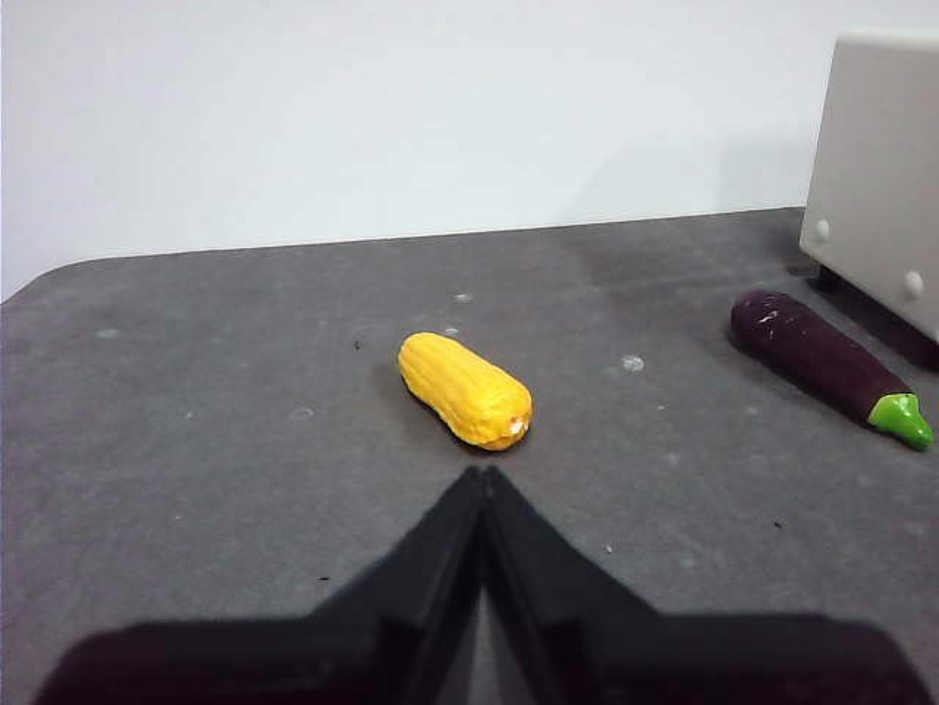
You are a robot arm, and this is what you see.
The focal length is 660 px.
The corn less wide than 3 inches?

yes

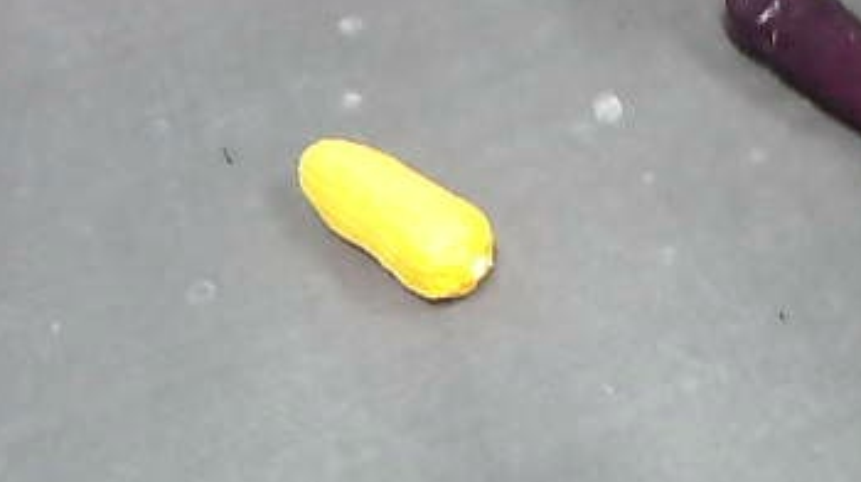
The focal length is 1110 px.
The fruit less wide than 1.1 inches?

no

